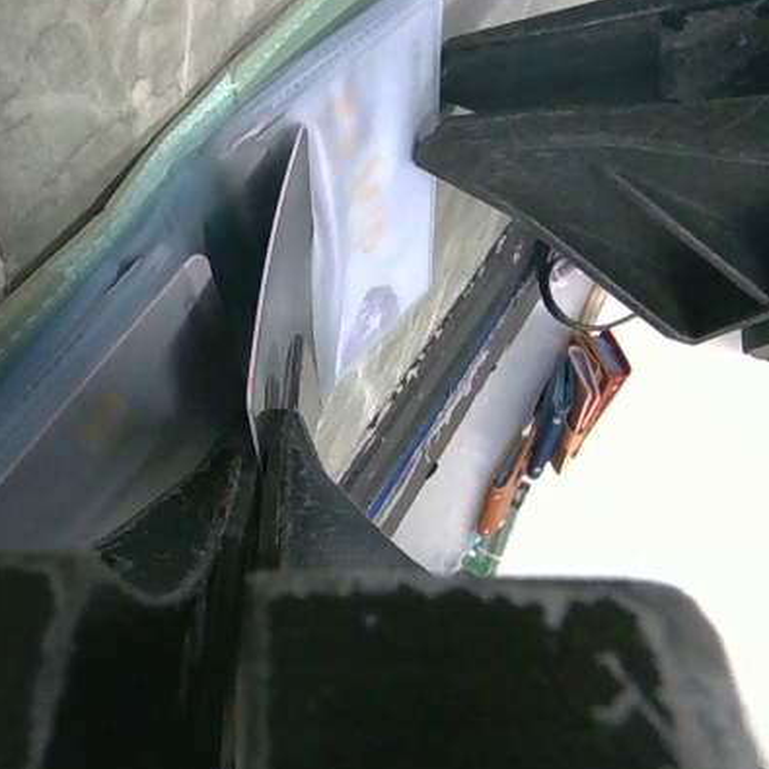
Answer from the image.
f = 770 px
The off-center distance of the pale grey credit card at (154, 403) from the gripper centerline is 27 millimeters left.
